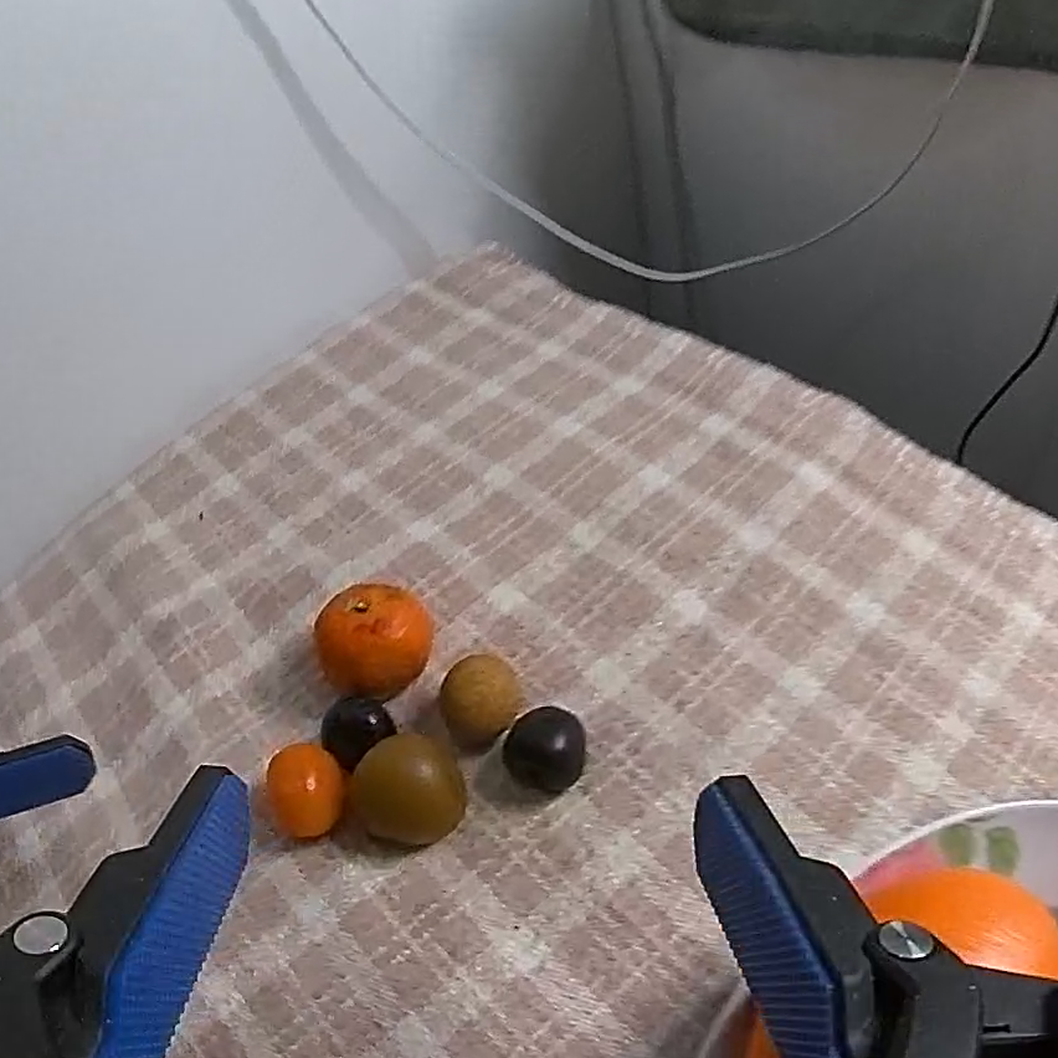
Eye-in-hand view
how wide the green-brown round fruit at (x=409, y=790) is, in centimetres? 3 centimetres.
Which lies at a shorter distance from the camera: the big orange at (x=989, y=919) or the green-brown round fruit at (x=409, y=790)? The big orange.
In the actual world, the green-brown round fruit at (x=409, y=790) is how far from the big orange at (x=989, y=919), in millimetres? 148 millimetres.
